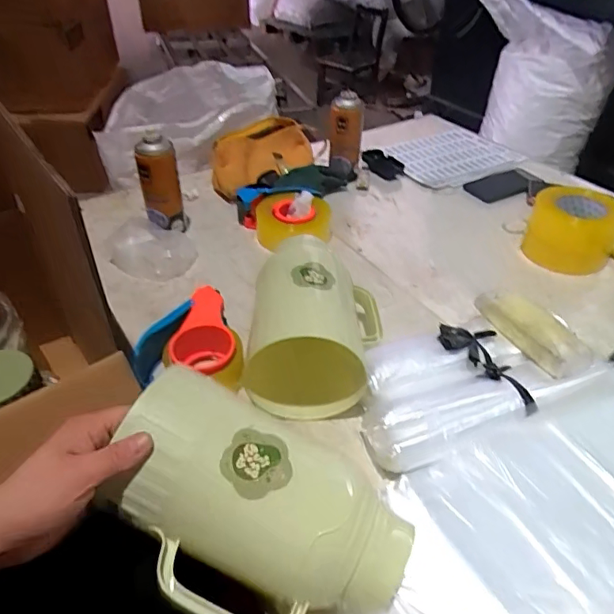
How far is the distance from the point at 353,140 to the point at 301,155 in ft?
0.370

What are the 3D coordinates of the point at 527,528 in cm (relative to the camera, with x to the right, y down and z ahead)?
(21.2, 21.4, 48.8)

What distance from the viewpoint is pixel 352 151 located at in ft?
3.476

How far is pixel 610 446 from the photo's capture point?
55.0cm

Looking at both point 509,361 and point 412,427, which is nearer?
point 412,427

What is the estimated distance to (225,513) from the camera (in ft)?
1.243

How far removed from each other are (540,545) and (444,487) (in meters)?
0.098

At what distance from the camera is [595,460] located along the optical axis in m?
0.539

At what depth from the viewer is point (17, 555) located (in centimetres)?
34.6

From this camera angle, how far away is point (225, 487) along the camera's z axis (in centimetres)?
38.2

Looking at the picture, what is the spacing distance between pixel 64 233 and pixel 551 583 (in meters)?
0.905

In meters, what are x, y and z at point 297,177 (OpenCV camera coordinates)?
(-0.019, -0.253, 0.988)

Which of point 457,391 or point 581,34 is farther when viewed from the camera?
point 581,34

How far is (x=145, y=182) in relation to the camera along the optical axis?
0.854 metres

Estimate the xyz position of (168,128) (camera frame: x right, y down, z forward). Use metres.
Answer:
(-0.296, -0.383, 1.087)

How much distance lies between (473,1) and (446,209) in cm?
139.9

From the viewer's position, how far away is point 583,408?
1.884 ft

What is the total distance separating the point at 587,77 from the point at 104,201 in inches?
67.65

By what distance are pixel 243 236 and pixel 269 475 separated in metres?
0.591

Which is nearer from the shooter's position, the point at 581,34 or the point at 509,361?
the point at 509,361

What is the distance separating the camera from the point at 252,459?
0.393 m

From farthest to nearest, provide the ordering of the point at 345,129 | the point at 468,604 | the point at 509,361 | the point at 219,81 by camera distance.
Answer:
the point at 219,81, the point at 345,129, the point at 509,361, the point at 468,604

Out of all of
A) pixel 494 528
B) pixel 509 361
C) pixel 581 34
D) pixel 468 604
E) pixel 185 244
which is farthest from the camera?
pixel 581 34
